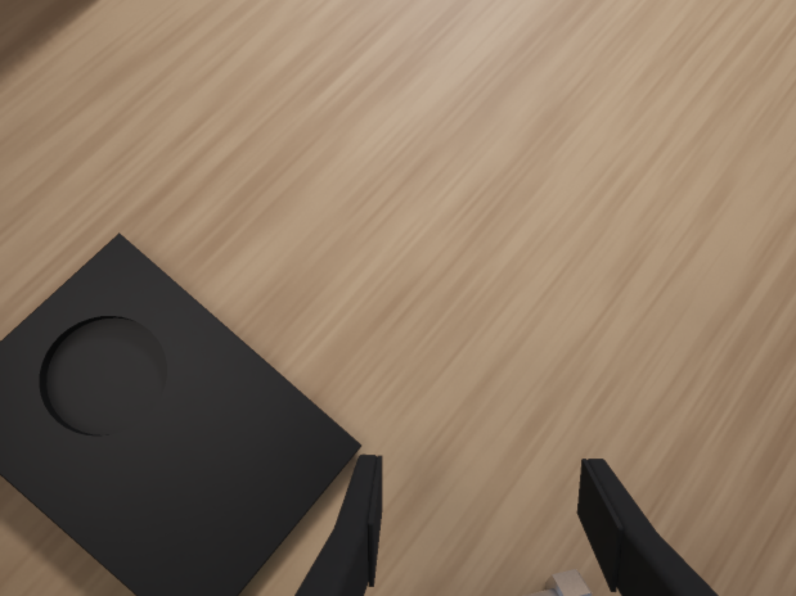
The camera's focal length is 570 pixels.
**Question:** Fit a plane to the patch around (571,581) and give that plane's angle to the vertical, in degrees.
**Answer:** 30 degrees.

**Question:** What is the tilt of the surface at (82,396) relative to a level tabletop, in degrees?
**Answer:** 0 degrees.

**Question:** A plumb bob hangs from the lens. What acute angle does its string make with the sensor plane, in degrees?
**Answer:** 77 degrees.

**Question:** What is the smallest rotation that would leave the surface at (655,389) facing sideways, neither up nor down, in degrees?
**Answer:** 90 degrees.

